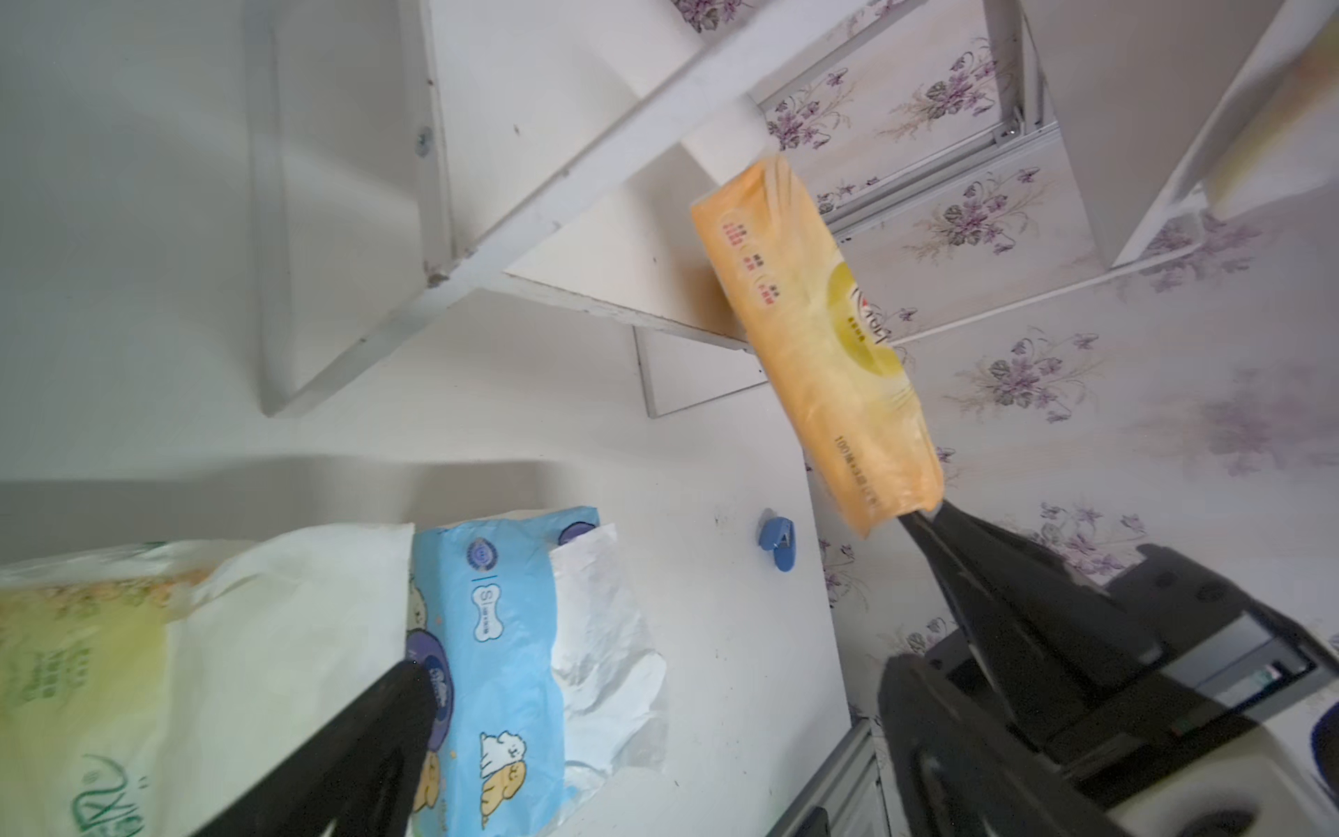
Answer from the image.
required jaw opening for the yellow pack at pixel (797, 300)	1.5 inches.
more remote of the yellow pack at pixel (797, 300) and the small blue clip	The small blue clip.
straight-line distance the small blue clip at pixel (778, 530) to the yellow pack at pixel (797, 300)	17.5 inches.
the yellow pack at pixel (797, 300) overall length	4.8 inches.
